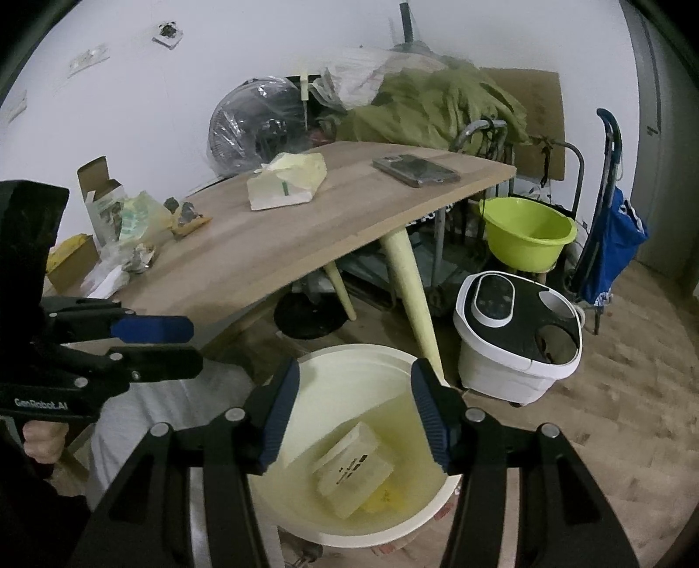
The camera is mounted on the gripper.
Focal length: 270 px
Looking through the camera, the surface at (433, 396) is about 0.09 m away.
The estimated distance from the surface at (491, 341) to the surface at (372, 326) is 0.60 m.
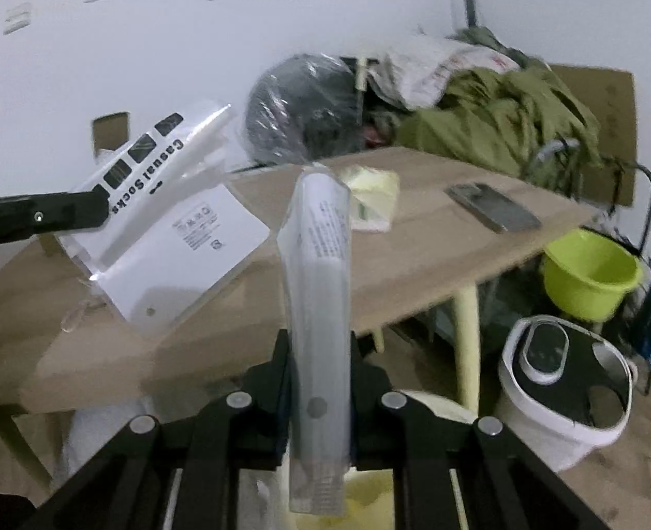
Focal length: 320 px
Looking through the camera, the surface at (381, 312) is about 0.26 m away.
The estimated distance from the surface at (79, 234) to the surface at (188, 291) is 0.07 m.
